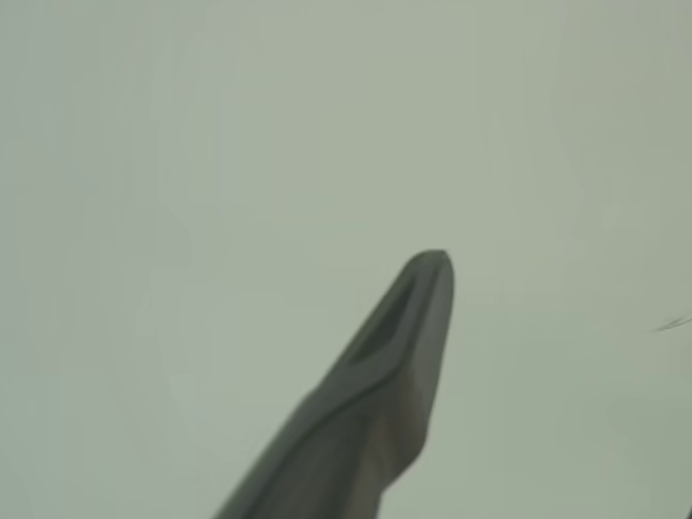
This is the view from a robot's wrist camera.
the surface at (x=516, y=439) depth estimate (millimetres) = 823
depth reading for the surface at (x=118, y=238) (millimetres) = 665
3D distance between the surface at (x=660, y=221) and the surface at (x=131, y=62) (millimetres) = 461
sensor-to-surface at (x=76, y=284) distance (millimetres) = 699
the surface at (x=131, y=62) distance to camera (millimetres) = 566
